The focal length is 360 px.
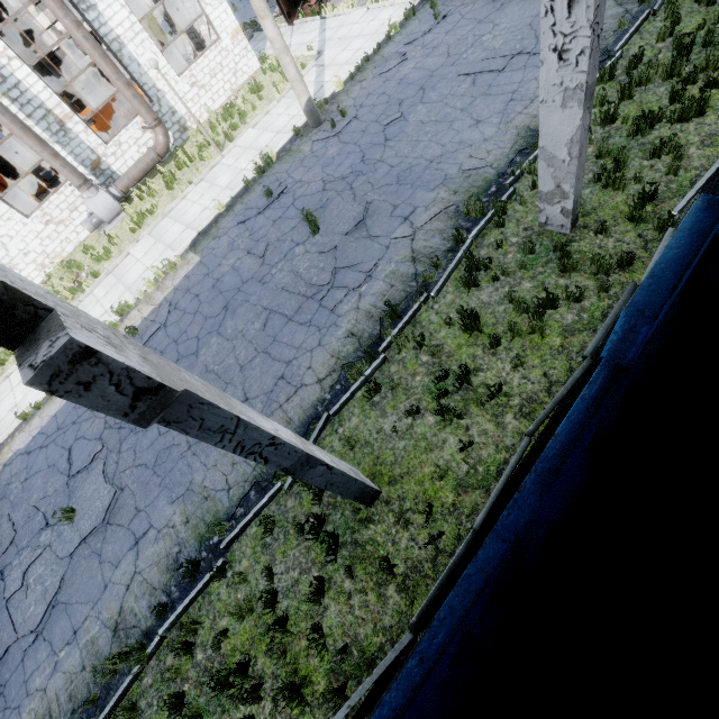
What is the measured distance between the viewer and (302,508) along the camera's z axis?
6102 millimetres

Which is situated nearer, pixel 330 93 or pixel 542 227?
pixel 542 227

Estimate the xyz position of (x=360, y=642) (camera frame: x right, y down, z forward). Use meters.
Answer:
(0.01, 3.83, 4.87)

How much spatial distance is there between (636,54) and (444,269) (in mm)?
6477

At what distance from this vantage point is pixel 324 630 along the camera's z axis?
510cm

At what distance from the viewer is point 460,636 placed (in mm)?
2311

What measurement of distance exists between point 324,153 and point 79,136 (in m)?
11.3

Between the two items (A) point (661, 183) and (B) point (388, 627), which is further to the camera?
(A) point (661, 183)

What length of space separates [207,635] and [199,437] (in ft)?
16.3

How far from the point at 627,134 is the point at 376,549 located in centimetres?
900

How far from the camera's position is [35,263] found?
1560 cm

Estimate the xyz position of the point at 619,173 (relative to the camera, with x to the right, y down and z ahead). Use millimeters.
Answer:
(4700, -3360, 6496)

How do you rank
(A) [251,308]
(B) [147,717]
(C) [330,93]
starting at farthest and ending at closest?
(C) [330,93], (A) [251,308], (B) [147,717]

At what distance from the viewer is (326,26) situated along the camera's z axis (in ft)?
56.7

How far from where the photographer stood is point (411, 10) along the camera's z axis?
13688 mm

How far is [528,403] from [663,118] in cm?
636

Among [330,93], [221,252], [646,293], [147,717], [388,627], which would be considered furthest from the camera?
[330,93]

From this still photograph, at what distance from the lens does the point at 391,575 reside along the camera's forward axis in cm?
510

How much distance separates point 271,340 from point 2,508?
27.6ft

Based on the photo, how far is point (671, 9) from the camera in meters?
8.34

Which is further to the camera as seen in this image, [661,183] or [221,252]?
[221,252]

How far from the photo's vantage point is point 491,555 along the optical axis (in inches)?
89.3

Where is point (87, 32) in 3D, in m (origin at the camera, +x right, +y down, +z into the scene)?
(-9.83, -11.81, 12.97)
